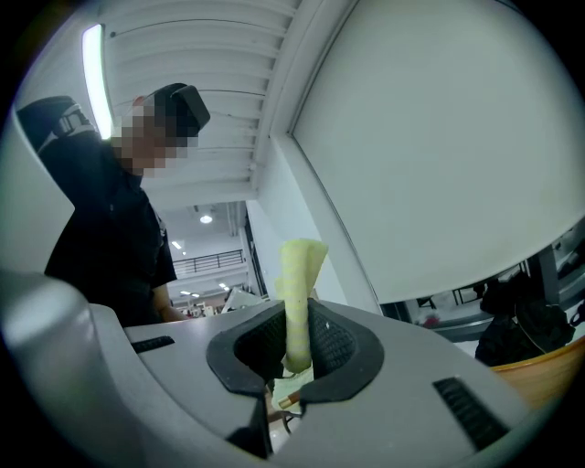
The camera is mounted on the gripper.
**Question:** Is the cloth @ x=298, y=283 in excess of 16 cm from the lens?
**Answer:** Nope

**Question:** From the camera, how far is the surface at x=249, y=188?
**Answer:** Around 217.3 cm

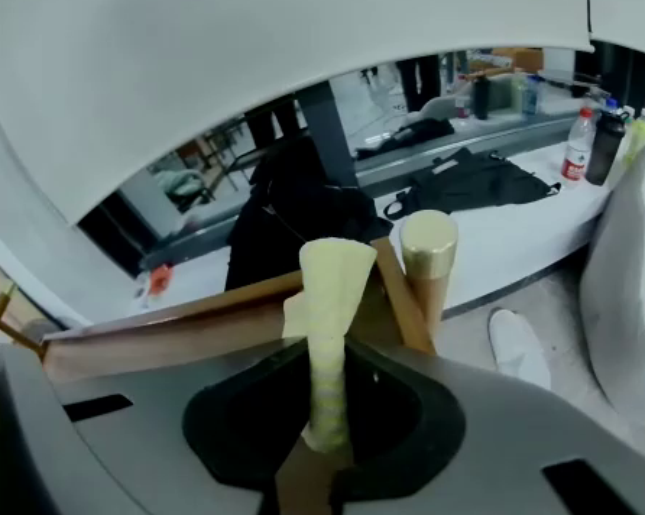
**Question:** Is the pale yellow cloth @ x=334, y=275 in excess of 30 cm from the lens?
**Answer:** Nope

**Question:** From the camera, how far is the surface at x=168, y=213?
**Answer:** Around 102.1 cm

